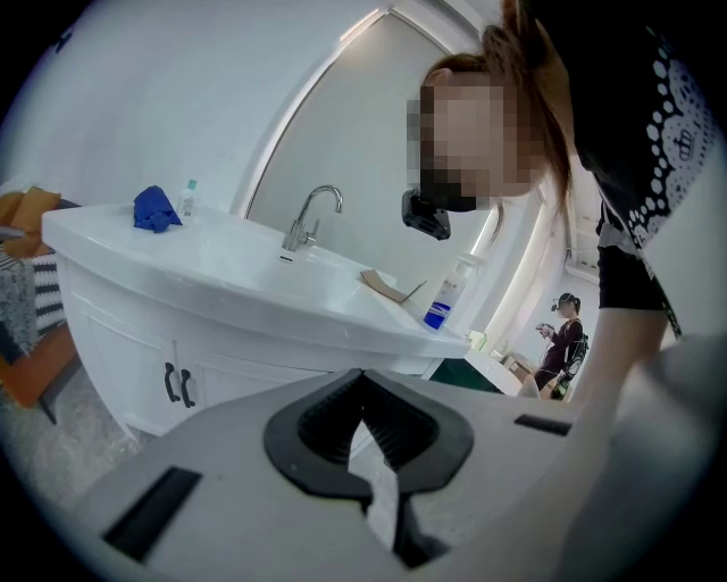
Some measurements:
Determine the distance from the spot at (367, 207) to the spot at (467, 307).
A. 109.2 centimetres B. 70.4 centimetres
A
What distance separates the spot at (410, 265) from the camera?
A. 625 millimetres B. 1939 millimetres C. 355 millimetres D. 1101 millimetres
D
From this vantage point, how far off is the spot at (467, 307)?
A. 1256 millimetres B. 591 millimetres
A
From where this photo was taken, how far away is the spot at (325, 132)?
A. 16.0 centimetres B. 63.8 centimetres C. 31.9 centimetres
B
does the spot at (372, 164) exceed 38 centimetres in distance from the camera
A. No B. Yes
B
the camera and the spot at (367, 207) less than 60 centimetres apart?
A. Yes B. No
B
